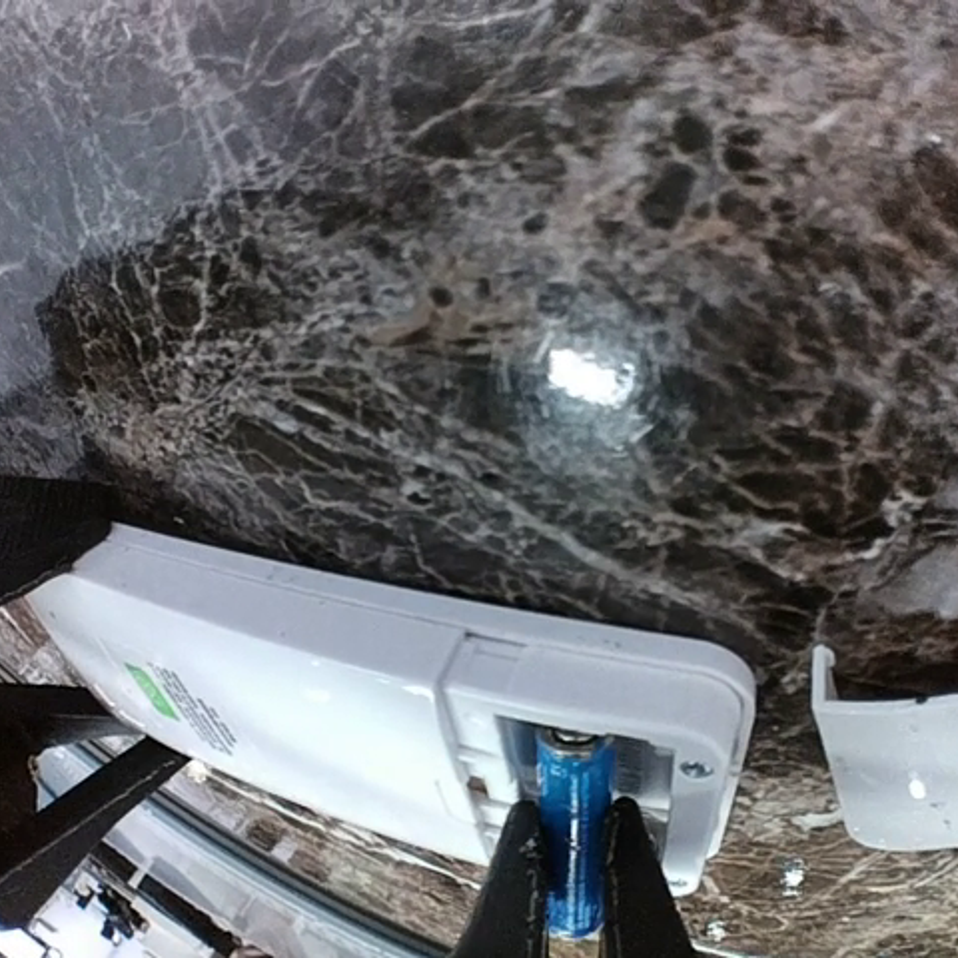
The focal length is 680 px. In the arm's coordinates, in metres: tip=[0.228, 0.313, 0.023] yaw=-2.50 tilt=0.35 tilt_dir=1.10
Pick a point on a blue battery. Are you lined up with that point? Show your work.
Blue battery: at (573, 763)
Where the gripper would land: (572, 827)
Error right in the image ≈ 0.001 m
Error up in the image ≈ 0.022 m
Image right, in the arm's axes = (cos(yaw), sin(yaw)) = (cos(-2.50), sin(-2.50)) = (-0.801, -0.598)
Image up, in the arm's axes = (-sin(yaw), cos(yaw)) = (0.598, -0.801)
Move = error right × image right + error up × image up = 0.001 × (-0.801, -0.598) + 0.022 × (0.598, -0.801) = (0.012, -0.018) m
Goal = tip + move = (0.228, 0.313) + (0.012, -0.018) = (0.240, 0.295) m
Length of the move = √(0.012² + (-0.018)²) = 0.022 m
Lined up (within 0.02 m)? 0.022 ≥ 0.02, so no
